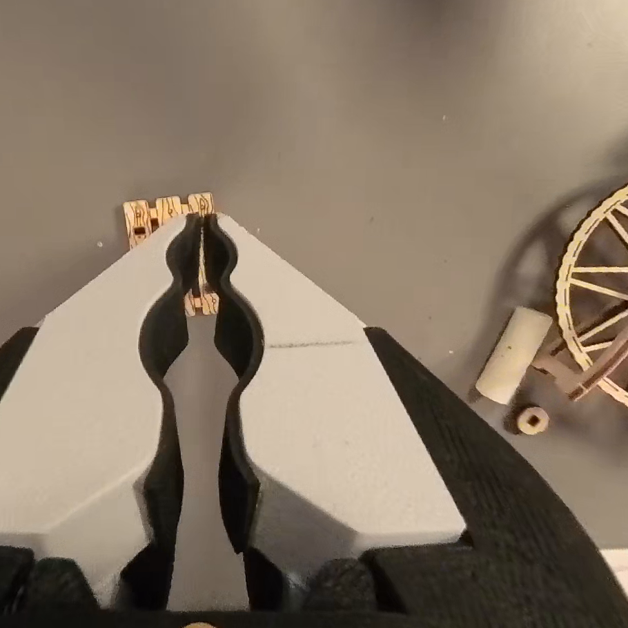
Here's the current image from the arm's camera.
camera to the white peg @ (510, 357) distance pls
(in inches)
approximately 6.7in
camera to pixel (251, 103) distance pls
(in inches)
approximately 5.7in
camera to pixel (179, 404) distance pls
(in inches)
approximately 6.6in
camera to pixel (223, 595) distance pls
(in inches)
approximately 7.5in
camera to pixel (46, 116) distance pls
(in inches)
approximately 5.4in
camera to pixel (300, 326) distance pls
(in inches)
approximately 3.9in
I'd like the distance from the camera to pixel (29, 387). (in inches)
approximately 3.1in
